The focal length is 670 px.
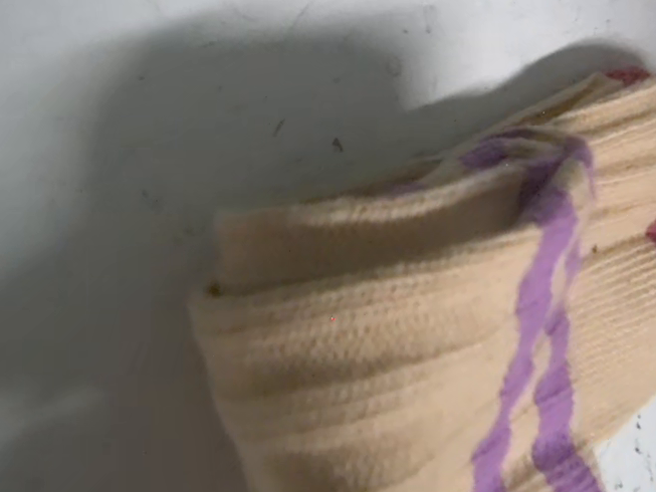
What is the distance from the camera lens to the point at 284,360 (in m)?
0.080

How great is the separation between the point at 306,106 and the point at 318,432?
0.055 meters

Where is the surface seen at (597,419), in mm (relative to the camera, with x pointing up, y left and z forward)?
(-36, -62, 159)

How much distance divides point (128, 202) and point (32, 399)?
0.029m

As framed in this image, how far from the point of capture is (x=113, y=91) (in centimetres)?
9.7

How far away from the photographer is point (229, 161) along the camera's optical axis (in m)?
0.109

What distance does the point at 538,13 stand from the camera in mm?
147

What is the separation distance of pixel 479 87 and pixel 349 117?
34 mm

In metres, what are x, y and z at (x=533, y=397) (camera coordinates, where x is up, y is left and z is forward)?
(-0.023, -0.035, 0.119)

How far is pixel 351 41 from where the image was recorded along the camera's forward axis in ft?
0.388

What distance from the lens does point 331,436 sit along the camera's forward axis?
0.263 feet

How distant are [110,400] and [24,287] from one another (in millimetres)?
21

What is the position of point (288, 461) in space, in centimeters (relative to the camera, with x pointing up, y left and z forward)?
(-2.3, 0.4, 8.1)

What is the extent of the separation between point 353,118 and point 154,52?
0.124 feet

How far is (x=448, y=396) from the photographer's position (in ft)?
0.286

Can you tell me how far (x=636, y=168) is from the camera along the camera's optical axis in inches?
5.92

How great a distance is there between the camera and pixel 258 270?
0.084 meters
